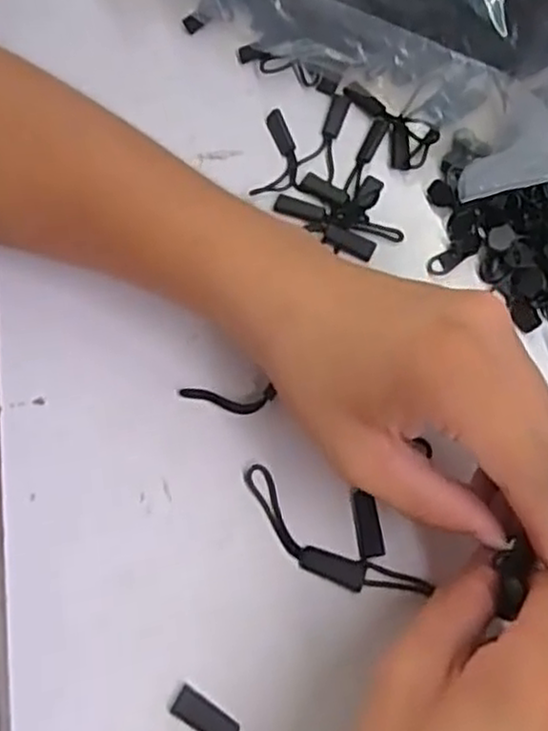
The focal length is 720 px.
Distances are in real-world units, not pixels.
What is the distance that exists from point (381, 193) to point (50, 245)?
5.86 inches

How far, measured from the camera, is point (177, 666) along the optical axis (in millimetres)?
295

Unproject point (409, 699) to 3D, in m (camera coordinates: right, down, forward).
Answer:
(0.038, 0.085, 0.220)

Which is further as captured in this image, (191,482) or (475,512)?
(191,482)

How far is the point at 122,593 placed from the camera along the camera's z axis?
301 mm

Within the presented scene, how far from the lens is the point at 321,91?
1.132ft

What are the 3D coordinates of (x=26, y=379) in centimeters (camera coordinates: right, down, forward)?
(-10.2, 0.1, 32.3)

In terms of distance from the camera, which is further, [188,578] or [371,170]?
[371,170]

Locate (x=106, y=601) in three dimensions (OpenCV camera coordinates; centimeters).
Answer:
(-5.9, 8.0, 30.1)

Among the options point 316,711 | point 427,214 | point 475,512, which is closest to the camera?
point 475,512

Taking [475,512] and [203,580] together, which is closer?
[475,512]

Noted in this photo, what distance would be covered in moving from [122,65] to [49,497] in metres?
0.215

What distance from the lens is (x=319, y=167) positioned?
33.7 centimetres

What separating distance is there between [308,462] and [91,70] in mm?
236

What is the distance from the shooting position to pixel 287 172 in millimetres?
336

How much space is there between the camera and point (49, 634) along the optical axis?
30.0 centimetres

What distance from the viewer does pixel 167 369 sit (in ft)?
1.053

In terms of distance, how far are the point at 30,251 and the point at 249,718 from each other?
197 mm

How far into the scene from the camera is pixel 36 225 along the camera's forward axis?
31.3cm

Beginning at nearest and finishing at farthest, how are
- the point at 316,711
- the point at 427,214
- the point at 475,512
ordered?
1. the point at 475,512
2. the point at 316,711
3. the point at 427,214

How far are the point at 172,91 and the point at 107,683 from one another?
25.8cm

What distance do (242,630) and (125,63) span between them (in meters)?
0.273

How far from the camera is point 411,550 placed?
0.293m
